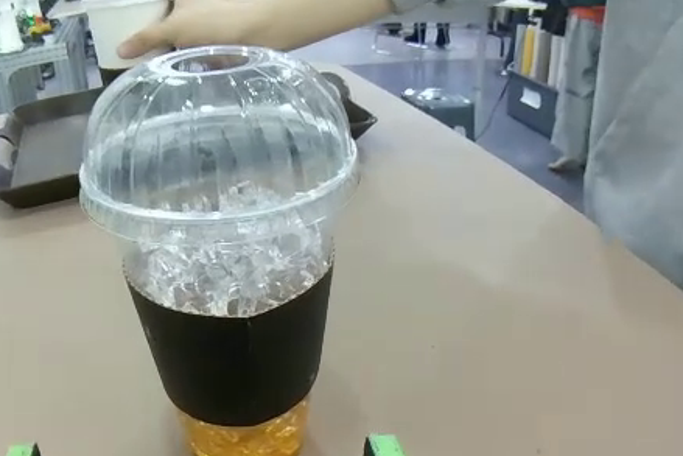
Operator: Does the domed lid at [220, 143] measure under 7.3 in across?
Robot: Yep.
Operator: right or left: to end up in the horizontal centre of the frame, which way does the cup move?
Robot: Right.
